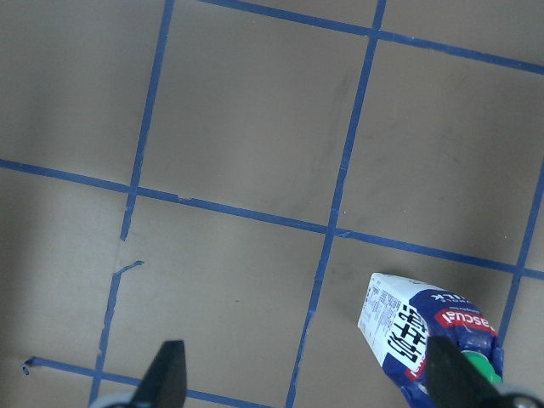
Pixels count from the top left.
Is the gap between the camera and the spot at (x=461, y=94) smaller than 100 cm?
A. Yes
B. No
A.
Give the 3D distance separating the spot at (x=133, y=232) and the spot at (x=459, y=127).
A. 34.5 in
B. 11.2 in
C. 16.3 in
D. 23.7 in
C.
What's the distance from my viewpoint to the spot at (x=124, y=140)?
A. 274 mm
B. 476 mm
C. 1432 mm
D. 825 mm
B.
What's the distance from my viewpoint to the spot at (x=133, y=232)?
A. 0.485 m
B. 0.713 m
A.
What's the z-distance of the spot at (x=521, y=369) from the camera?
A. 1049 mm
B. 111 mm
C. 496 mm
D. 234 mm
C.
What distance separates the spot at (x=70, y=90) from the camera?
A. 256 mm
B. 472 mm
B.
